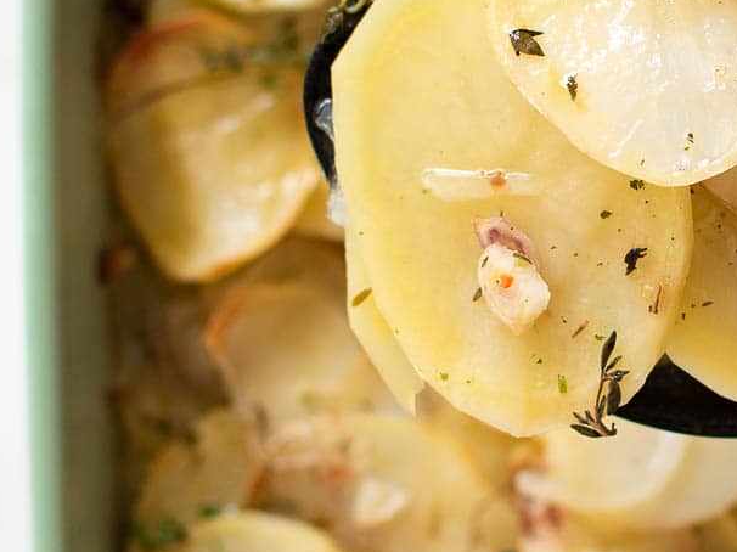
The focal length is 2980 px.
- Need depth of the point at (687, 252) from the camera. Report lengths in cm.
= 43.8
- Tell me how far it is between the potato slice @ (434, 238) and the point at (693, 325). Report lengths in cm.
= 4.1
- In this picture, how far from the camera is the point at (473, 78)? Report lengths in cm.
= 44.7
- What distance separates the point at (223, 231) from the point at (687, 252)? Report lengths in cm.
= 16.3
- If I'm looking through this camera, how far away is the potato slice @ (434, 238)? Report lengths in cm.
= 44.5
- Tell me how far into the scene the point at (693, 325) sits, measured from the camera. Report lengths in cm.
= 44.9
